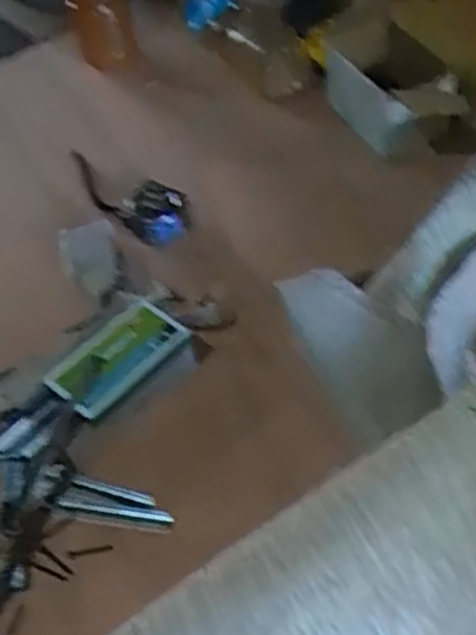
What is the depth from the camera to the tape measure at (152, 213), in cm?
86.6
